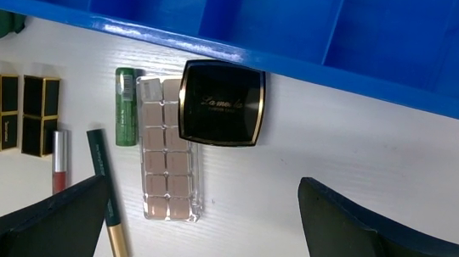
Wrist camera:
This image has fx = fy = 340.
Question: my fingertips and the blue bin at 372,18, less than 83 mm apart? Return a boolean.
Answer: False

Question: In the approach direction, what's the distance between the fingertips and the black square compact at 221,92? Tell me briefly.
Answer: Around 112 mm to go.

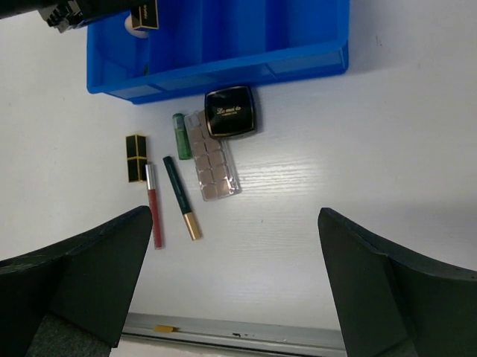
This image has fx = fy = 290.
Question: my fingertips and the red pencil at 150,167, less than 600 mm apart? Return a boolean.
Answer: True

Question: In the approach direction, what's the distance between the fingertips and the black square compact at 231,118? Tell me briefly.
Answer: Around 222 mm to go.

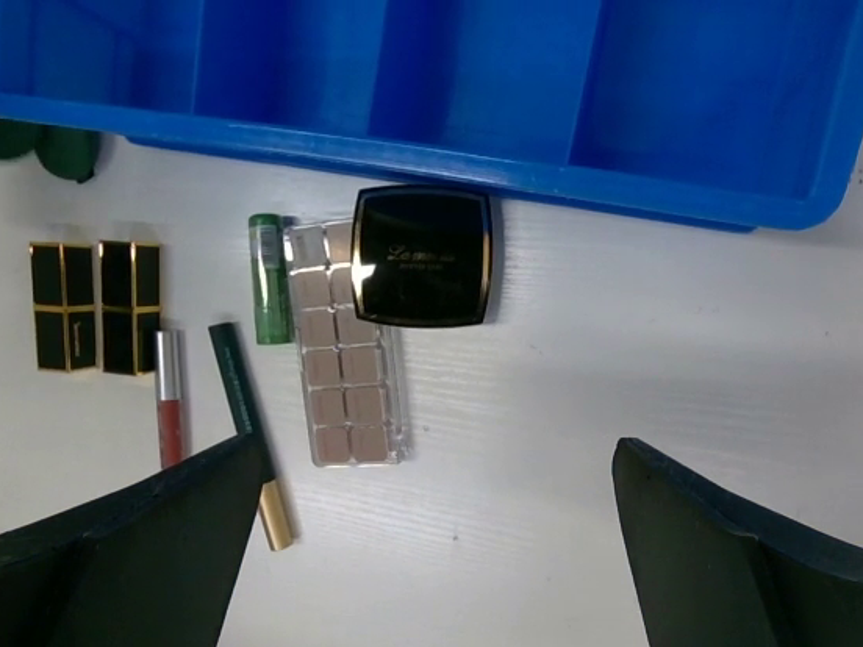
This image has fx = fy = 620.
Question: my fingertips and the black square compact at 422,243, less than 80 mm apart? Return a boolean.
Answer: False

